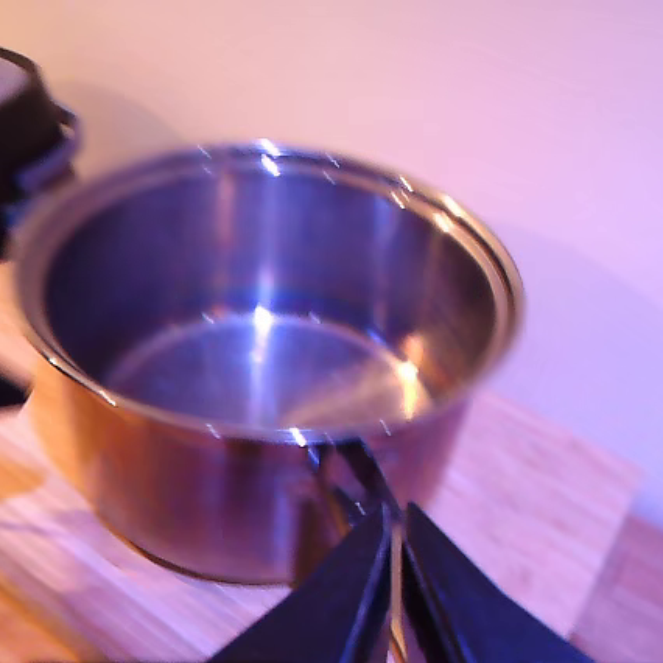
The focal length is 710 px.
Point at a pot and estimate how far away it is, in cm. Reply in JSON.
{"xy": [243, 307], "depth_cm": 46.2}
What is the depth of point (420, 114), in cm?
48.3
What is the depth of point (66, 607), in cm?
32.5
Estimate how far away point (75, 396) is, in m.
0.274
